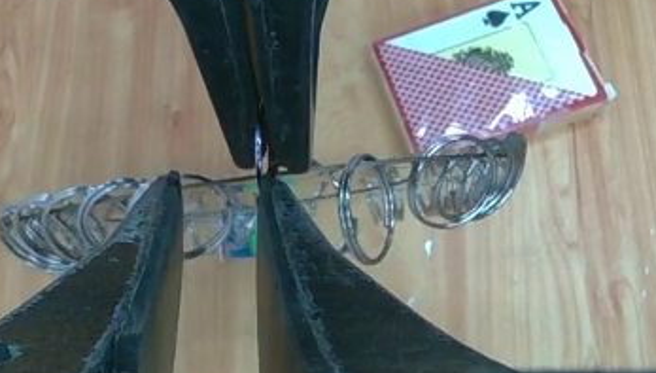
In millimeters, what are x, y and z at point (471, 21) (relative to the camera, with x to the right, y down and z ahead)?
(68, -79, 397)

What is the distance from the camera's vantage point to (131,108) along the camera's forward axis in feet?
1.38

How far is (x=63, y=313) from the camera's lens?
8.6cm

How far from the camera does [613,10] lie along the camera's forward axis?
41.6 centimetres

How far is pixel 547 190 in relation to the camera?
395 millimetres

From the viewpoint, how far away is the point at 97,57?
430mm

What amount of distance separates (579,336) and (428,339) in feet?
1.02

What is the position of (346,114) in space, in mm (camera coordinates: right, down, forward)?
(8, -36, 412)

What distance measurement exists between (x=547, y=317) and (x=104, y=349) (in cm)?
32.8

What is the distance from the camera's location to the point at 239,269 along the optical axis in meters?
0.39

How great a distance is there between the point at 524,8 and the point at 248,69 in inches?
11.25

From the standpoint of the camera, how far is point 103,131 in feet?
1.37

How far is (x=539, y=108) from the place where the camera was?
1.262 feet

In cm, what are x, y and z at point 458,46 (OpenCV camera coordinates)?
(6.1, -6.7, 39.5)

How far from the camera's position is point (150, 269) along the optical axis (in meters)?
0.10

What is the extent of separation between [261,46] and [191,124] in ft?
0.95
